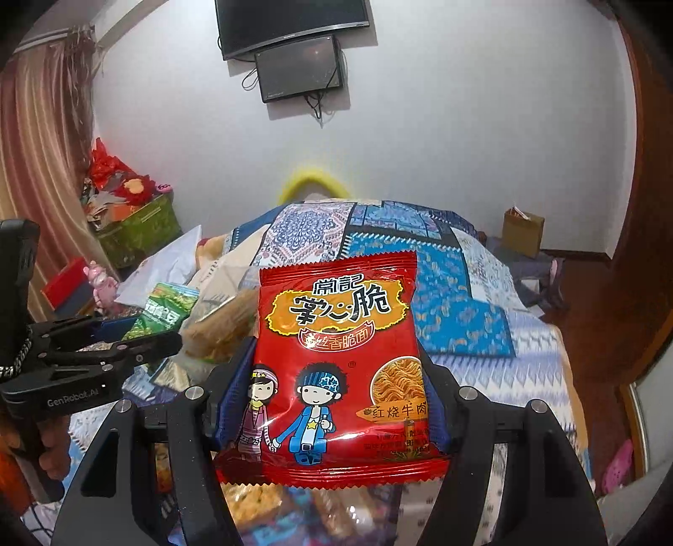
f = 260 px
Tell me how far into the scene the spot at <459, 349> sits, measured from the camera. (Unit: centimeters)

27.6 centimeters

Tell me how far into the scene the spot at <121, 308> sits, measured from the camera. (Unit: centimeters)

74.7 centimeters

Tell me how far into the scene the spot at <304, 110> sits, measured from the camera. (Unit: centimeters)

107.5 centimeters

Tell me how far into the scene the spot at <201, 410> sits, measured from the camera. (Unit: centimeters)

6.7 centimeters

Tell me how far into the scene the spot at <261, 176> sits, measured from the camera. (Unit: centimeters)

132.9 centimeters

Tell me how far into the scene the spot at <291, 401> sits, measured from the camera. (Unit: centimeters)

8.7 centimeters

